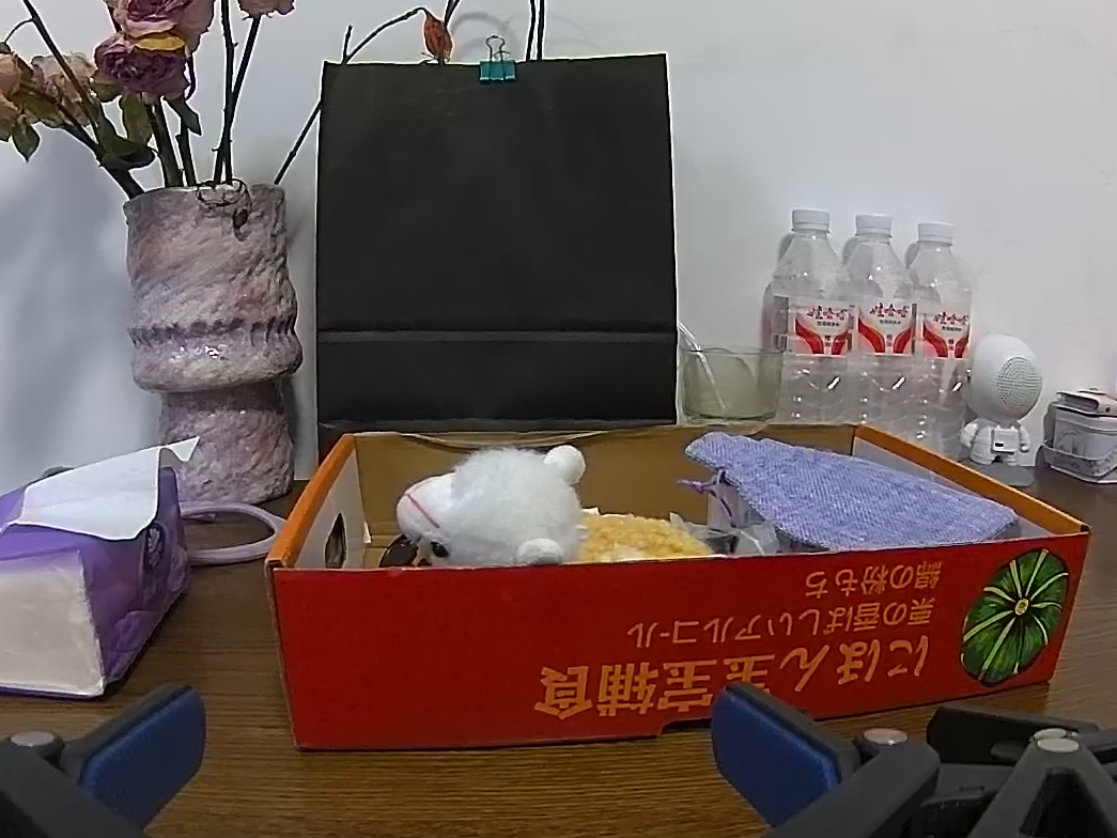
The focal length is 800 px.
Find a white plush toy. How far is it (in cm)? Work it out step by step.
Pixel: (503, 506)
Opposite edges: (396, 511), (579, 503)
Span in pixels = √((579 - 396)² + (511 - 503)²) = 183 px
Physical span ≈ 6.3 cm
Distance = focal length · physical span / span in pixels = 800 · 6.3 / 183 = 27.5 cm
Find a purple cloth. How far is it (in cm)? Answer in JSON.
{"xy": [830, 501], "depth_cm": 33.2}
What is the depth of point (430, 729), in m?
0.273
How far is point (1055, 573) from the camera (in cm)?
26.2
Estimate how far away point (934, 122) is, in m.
0.595
